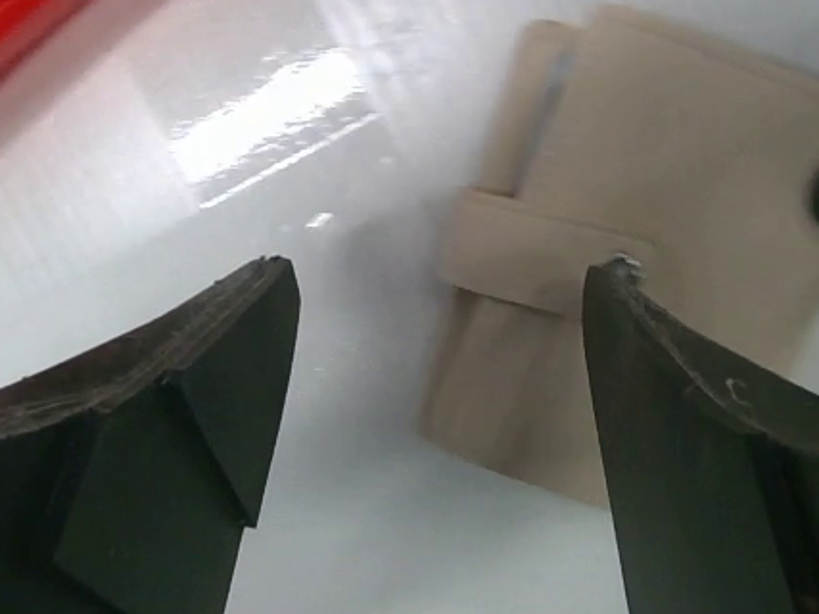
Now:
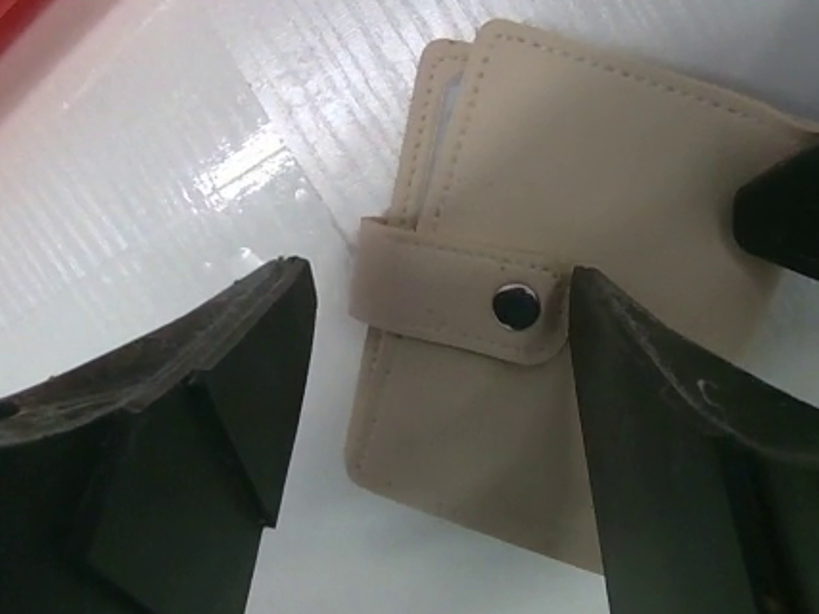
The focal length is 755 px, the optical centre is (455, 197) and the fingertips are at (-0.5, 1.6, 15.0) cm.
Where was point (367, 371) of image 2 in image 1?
[450, 329]
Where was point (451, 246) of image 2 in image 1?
[544, 214]
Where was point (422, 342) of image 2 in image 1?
[507, 303]
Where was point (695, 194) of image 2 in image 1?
[779, 174]
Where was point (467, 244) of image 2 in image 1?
[560, 213]
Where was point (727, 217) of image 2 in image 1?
[807, 196]
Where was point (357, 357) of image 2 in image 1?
[437, 316]
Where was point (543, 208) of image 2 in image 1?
[637, 181]
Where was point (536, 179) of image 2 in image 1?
[632, 154]
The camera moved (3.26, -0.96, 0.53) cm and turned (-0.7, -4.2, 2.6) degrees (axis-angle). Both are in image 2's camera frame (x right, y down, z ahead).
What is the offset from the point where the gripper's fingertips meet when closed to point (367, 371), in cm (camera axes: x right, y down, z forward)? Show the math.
Same point in image 1: (450, 329)
Lens distortion: small
With the camera's turn undone = (450, 329) rotated by (0.7, 4.2, -2.6) degrees = (511, 319)
Shift in x = 511 − 367 = 144 px
Pixels from centre = 511 − 455 = 56 px
Depth = (focal length × move right − pixels from centre × move ahead) / shift = (755 × 3.26 − 56 × 0.53) / 144 = (2461.3 − 29.68) / 144 = 2431.62 / 144 = 16.9 cm
Right of the camera = (x − centre x) × depth / focal length = (367 − 455) × 16.9 / 755 = -2.0 cm
Down from the camera = (y − centre y) × depth / focal length = (371 − 197) × 16.9 / 755 = 3.9 cm
From the fingertips = (right, down, depth) − fingertips = (-2.0, 3.9, 16.9) − (-0.5, 1.6, 15.0) = (-1.5, 2.3, 1.9) cm
Would closing now pinch that exact spot? no
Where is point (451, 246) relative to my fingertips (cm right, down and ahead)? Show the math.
Same point in image 1: (544, 214)
Lens distortion: small
With the camera's turn undone = (544, 214) rotated by (0.7, 4.2, -2.6) degrees = (601, 200)
Shift in x = 601 − 451 = 150 px
Pixels from centre = 601 − 455 = 146 px
Depth = (focal length × move right − pixels from centre × move ahead) / shift = (755 × 3.26 − 146 × 0.53) / 150 = (2461.3 − 77.38) / 150 = 2383.92 / 150 = 15.9 cm
Right of the camera = (x − centre x) × depth / focal length = (451 − 455) × 15.9 / 755 = -0.1 cm
Down from the camera = (y − centre y) × depth / focal length = (246 − 197) × 15.9 / 755 = 1.0 cm
From the fingertips = (right, down, depth) − fingertips = (-0.1, 1.0, 15.9) − (-0.5, 1.6, 15.0) = (0.4, -0.6, 0.9) cm
Would closing now pinch that exact spot? maybe
